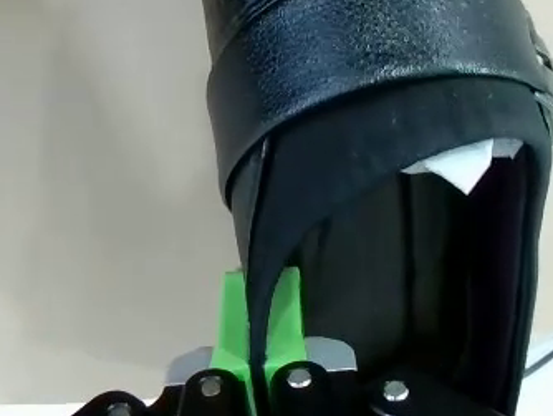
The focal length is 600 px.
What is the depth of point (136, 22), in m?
0.180
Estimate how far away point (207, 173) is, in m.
0.199
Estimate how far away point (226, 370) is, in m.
0.106
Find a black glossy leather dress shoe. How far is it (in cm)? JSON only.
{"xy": [375, 42], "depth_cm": 9.8}
